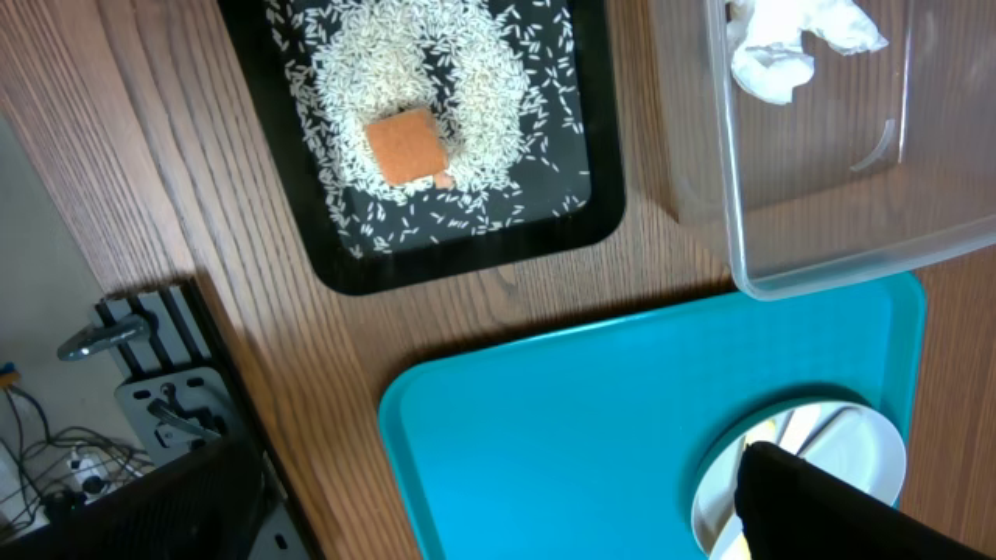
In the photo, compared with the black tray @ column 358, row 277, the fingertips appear lower.
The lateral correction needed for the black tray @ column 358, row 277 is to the left.
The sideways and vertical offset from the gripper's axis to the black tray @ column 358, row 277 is 0.090 m to the left and 0.069 m down.
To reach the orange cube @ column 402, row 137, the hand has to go left.
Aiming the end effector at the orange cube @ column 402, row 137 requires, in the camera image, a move up.
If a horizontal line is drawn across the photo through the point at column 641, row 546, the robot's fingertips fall above it.
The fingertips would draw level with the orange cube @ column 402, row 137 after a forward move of 0.217 m.
